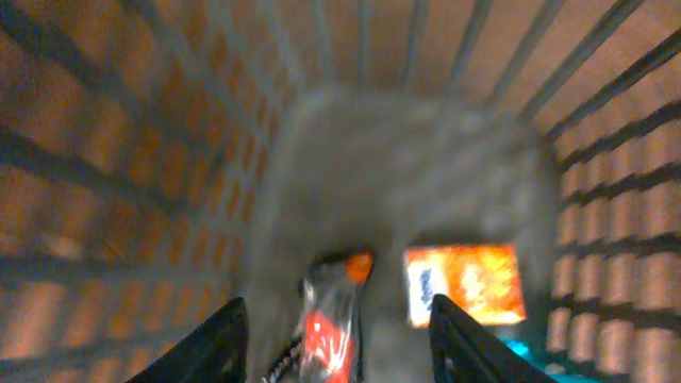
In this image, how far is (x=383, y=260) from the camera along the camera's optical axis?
0.273 m

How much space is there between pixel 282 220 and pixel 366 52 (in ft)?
0.479

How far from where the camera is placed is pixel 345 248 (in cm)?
27.8

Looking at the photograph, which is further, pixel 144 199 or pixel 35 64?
pixel 144 199

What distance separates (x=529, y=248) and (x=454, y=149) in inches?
3.80

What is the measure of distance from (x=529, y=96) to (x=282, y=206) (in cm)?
20.9

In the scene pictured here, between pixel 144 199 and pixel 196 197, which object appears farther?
pixel 196 197

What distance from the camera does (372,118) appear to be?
298 mm

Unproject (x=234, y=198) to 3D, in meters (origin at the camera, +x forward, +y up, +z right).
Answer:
(0.240, -0.004, -0.074)

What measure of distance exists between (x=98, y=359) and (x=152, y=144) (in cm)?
10.0

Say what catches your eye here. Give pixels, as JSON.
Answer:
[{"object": "red packet", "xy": [324, 343]}]

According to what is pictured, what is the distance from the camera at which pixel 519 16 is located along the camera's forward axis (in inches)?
7.69

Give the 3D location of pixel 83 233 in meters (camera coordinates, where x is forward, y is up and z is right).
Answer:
(0.134, -0.016, -0.101)

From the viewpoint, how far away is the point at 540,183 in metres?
0.275

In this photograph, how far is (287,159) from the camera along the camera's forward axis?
29.4 cm

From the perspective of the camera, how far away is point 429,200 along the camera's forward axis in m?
0.281

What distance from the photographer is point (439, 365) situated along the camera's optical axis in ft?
0.282

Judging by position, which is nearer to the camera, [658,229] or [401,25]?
[658,229]
